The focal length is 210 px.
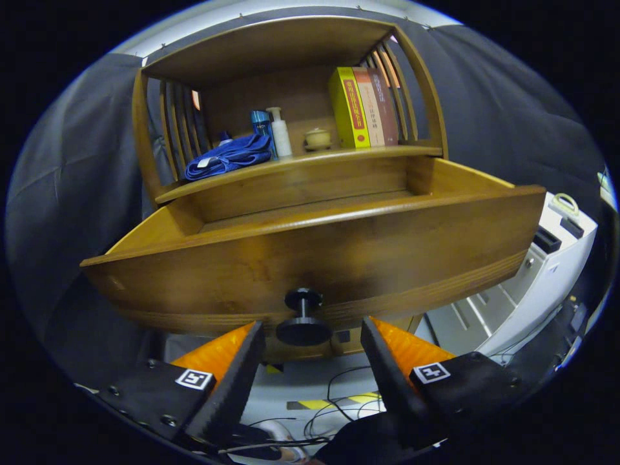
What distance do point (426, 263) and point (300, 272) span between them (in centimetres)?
9.6

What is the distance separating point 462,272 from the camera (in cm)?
15.3

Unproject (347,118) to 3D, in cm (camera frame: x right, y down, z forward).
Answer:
(9.6, -34.2, 47.0)

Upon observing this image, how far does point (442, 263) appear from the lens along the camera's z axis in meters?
0.145

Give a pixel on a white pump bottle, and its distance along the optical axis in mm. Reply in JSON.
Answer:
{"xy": [280, 134], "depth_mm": 564}

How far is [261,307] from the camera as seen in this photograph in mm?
157

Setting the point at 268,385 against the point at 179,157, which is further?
the point at 268,385

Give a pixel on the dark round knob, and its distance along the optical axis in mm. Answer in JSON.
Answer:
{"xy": [303, 300], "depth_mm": 144}

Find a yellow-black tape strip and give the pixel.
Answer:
[318, 404]

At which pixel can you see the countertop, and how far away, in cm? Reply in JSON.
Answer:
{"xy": [343, 157], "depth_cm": 31.0}

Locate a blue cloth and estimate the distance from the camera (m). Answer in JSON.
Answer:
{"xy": [228, 156], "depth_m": 0.385}

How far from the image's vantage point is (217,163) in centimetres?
39.8

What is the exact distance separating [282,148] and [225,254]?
54.8 cm

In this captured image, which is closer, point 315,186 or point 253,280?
point 253,280

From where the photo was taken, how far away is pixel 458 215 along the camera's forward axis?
12.5 centimetres

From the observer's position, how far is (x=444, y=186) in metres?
0.308

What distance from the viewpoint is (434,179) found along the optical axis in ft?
1.083

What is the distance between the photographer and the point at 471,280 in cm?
15.8

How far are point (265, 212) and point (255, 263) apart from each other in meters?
0.353

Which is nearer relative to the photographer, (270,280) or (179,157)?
(270,280)

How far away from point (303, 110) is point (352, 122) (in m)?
0.222

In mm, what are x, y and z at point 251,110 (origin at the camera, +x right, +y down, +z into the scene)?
(-189, -460, 561)

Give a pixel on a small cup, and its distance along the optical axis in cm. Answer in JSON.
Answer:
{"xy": [318, 138], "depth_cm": 54.1}
